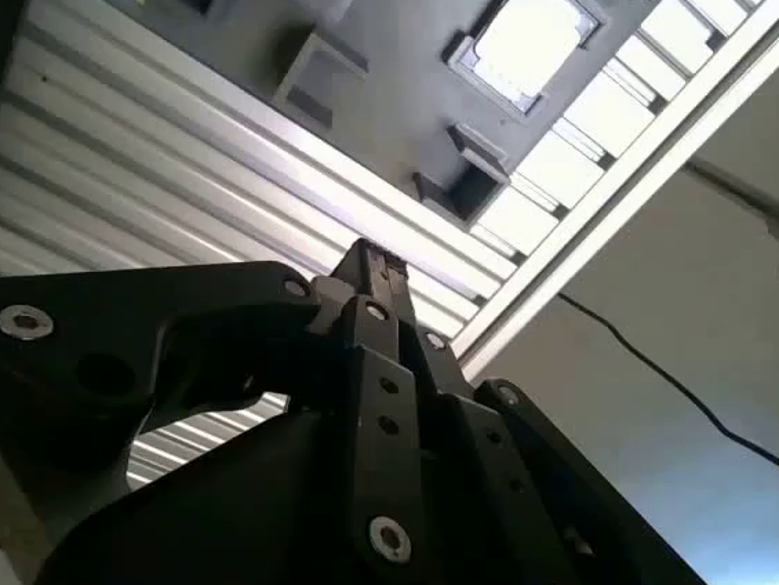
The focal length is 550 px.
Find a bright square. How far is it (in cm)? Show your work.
Location: (530, 39)
Opposite edges: (496, 15), (560, 65)
Apparent span = sqrt((560 - 496)**2 + (65 - 15)**2) = 81 px
Real span ~ 4.2 cm
Distance = focal length * real span / apparent span = 550 * 4.2 / 81 = 28.5 cm
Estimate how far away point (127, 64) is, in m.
0.294
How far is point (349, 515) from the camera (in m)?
0.063
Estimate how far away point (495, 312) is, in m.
0.384
